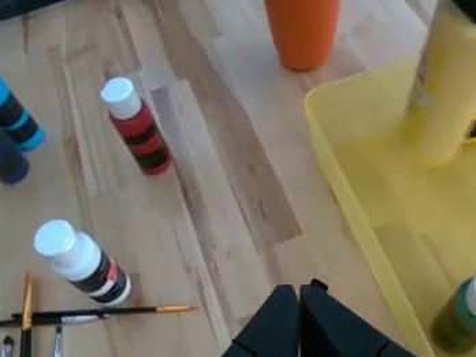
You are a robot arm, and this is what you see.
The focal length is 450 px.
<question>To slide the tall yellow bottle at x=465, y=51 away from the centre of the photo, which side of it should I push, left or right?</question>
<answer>Left</answer>
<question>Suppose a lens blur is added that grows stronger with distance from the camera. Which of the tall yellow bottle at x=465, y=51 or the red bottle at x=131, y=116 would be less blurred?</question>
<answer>The tall yellow bottle</answer>
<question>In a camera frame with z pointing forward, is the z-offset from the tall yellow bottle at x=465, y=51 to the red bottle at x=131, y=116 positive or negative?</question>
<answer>Positive</answer>
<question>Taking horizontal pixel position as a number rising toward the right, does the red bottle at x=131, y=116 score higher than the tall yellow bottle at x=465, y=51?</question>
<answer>No</answer>
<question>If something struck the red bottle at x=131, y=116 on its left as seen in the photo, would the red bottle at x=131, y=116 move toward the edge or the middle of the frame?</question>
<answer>The middle</answer>
